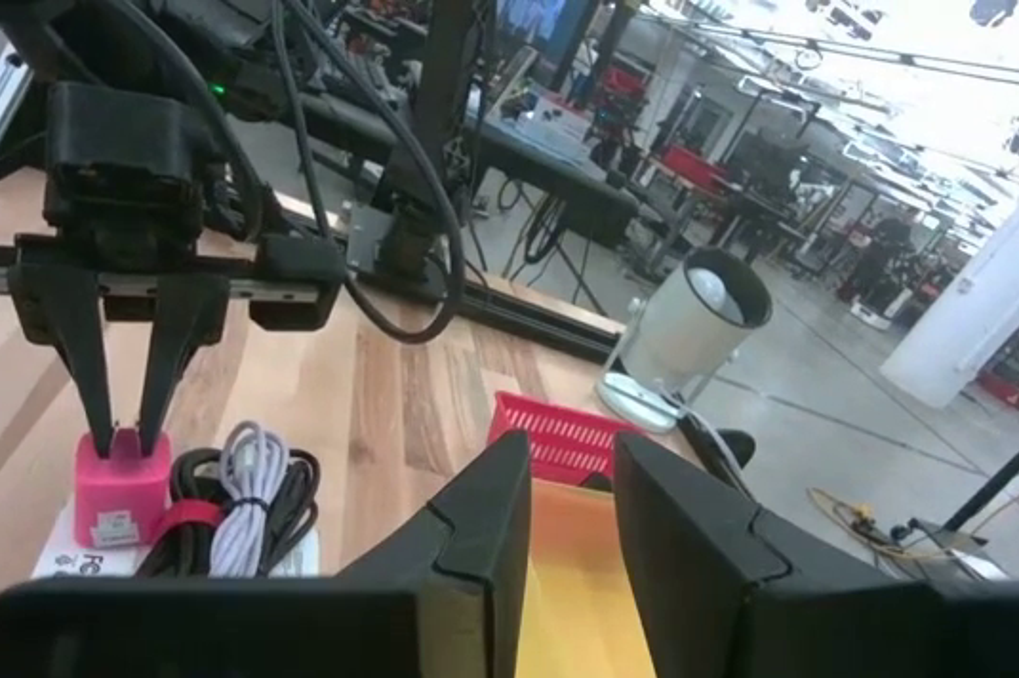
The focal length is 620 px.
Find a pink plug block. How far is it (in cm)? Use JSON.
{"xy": [120, 482], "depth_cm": 25.3}
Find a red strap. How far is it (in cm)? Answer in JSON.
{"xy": [189, 511], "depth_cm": 26.9}
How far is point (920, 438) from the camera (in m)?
3.978
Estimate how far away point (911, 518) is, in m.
3.101
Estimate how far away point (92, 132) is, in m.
0.230
